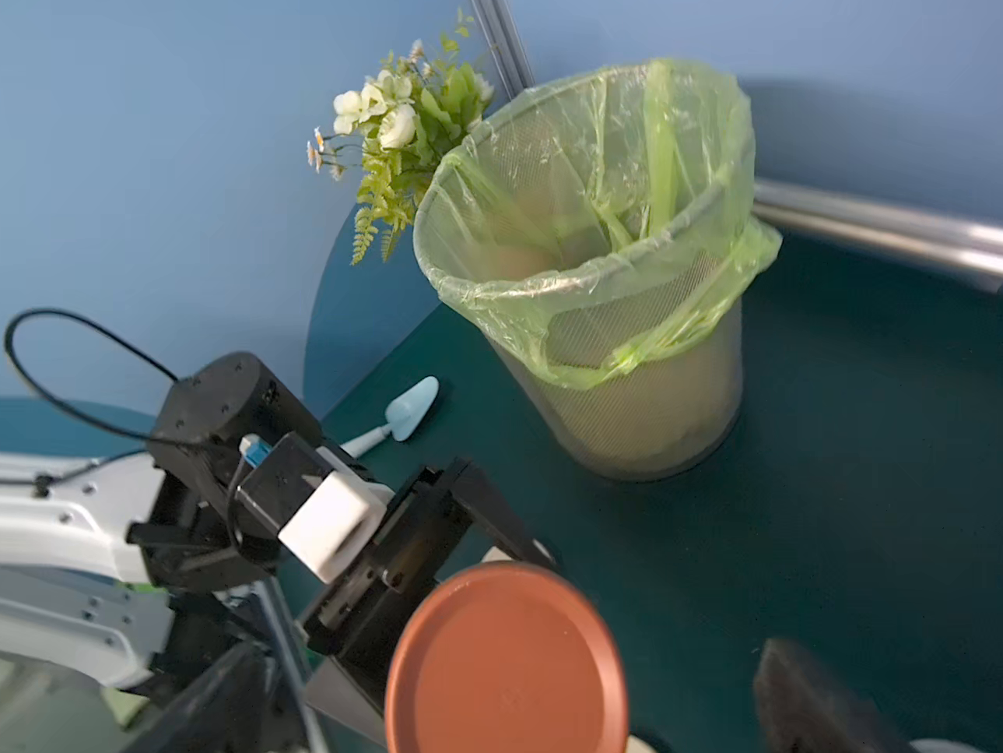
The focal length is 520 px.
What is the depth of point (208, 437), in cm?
27.2
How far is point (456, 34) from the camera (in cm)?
74.4
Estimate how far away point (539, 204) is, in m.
0.533
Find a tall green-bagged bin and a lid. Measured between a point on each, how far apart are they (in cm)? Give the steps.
Tall green-bagged bin: at (589, 314), depth ≈ 34.2 cm
Lid: at (506, 701), depth ≈ 17.0 cm
Offset across the image ≈ 14.9 cm
Depth offset = 34.2 - 17.0 = 17.2 cm
Total distance = √(offset across the image² + depth offset²) = √(14.9² + 17.2²) = 22.8 cm
